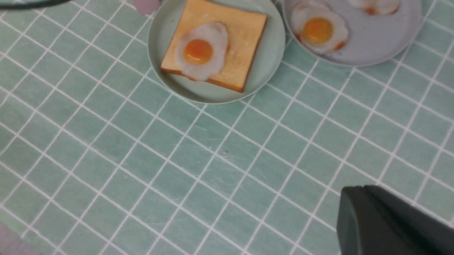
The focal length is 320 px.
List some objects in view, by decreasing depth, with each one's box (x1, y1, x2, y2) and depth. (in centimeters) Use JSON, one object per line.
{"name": "gray plate", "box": [282, 0, 422, 66], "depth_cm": 44.5}
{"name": "green plate", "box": [148, 0, 286, 104], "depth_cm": 44.5}
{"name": "fried egg", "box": [291, 0, 349, 54], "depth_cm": 44.4}
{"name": "toast slice", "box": [161, 0, 267, 92], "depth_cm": 43.7}
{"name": "fried egg", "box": [175, 22, 228, 81], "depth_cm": 42.3}

